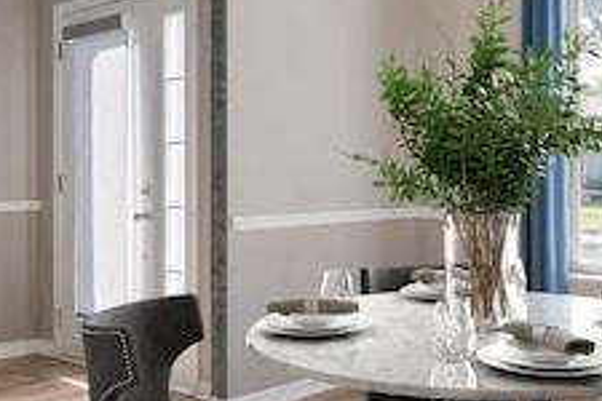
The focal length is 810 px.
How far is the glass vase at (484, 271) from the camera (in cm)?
212.1
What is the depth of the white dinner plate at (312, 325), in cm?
206.8
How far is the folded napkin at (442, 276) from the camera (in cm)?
287.3
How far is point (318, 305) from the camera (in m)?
2.21
